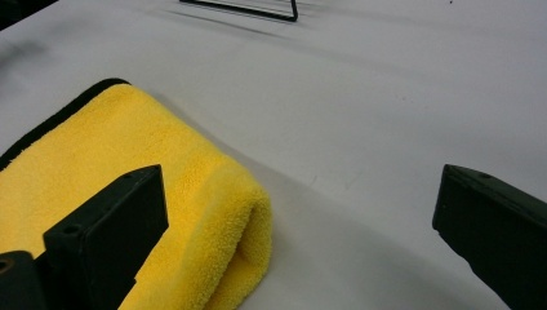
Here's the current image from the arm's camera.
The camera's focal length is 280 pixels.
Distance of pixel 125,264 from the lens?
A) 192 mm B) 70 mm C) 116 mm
B)
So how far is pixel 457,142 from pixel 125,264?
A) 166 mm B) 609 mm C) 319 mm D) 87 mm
A)
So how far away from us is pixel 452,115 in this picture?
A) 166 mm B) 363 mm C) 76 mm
A)
